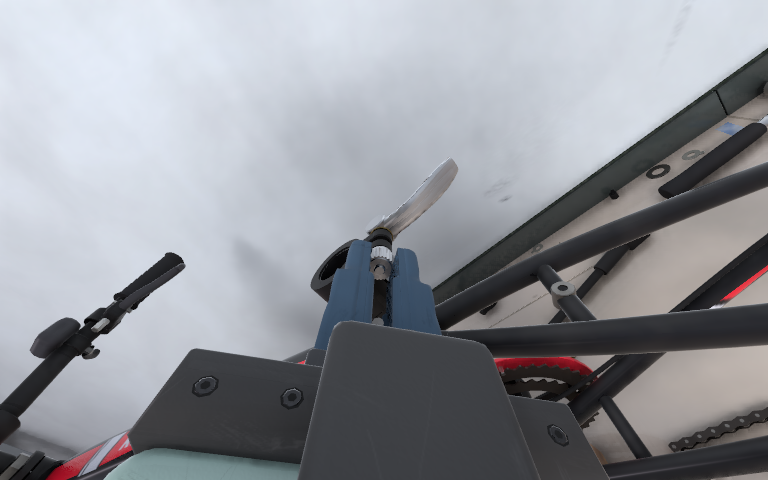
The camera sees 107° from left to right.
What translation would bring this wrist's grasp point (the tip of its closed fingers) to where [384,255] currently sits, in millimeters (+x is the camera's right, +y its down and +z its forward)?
(3, -6, -6)

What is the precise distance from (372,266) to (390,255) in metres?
0.012

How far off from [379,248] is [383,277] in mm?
16

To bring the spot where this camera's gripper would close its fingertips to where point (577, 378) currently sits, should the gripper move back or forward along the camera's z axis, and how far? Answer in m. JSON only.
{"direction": "forward", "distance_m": 0.145}

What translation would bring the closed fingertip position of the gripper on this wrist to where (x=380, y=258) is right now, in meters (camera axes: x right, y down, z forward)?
(0.001, -0.005, -0.008)

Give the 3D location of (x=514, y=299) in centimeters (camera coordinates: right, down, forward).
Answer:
(26.6, 12.1, 58.7)

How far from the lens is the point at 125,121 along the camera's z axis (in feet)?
1.819

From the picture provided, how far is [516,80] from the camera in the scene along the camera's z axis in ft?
1.607

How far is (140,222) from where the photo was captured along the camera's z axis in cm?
66.7

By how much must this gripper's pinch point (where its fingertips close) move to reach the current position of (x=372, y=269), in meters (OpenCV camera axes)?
(-0.004, 0.001, -0.004)

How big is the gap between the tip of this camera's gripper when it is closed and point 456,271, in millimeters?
568

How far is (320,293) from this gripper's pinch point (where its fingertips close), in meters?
0.041

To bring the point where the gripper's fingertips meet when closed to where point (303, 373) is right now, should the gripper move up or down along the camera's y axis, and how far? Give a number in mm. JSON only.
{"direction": "down", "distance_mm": 17}

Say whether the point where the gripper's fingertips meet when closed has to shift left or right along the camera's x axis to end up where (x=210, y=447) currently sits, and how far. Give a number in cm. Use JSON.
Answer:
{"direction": "left", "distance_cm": 2.8}

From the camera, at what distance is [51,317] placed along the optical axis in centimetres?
84.5

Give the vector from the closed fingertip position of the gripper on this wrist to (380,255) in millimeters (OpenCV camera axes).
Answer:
(1, -6, -6)

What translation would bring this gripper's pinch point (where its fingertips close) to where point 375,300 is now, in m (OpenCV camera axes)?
(-0.003, 0.023, 0.018)

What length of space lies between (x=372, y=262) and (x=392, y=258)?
0.012m

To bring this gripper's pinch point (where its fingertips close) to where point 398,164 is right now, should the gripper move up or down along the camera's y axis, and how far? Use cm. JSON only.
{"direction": "up", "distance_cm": 16.4}

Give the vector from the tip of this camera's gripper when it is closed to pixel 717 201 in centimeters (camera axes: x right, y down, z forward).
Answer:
(24.5, -4.2, 5.2)
